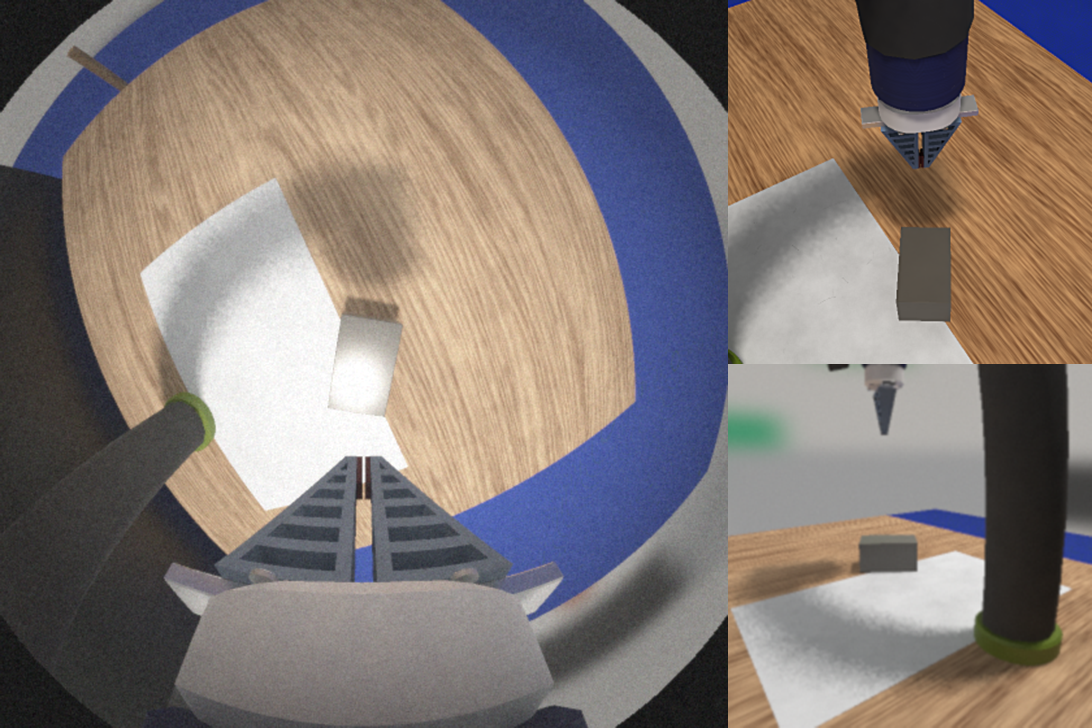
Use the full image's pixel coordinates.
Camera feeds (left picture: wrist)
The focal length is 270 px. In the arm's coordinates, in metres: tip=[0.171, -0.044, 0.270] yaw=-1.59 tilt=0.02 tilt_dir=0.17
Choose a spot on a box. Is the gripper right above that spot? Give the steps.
Box: at (365, 362)
Going straight down, the gripper lands at: (364, 365)
Gap right in the image ≈ 0.001 m
Gap up in the image ≈ 0.001 m
Image right, in the arm's axes = (cos(yaw), sin(yaw)) = (cos(-1.59), sin(-1.59)) = (-0.019, -1.000)
Image up, in the arm's axes = (-sin(yaw), cos(yaw)) = (1.000, -0.019)
Move = gap right × image right + gap up × image up = 0.001 × (-0.019, -1.000) + 0.001 × (1.000, -0.019) = (0.001, -0.001) m
New position = tip + move = (0.171, -0.044) + (0.001, -0.001) = (0.172, -0.045) m
Distance to move = √(0.001² + (-0.001)²) = 0.001 m
Lined up (within 0.02 m)? 0.001 < 0.02, so yes
